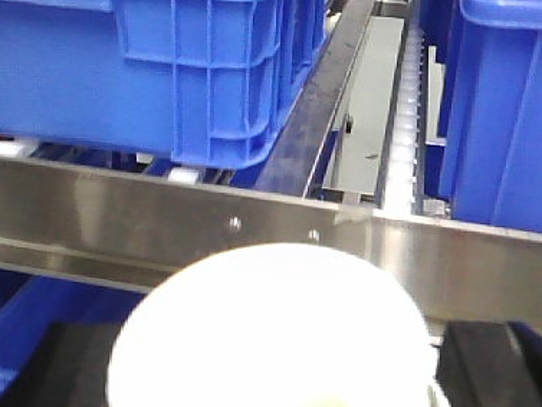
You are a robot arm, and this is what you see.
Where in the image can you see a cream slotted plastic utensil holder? Not in frame.
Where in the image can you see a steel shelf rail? x=114, y=219
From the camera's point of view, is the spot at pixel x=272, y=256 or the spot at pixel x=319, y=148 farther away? spot at pixel x=319, y=148
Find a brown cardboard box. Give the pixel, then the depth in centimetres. Not visible.
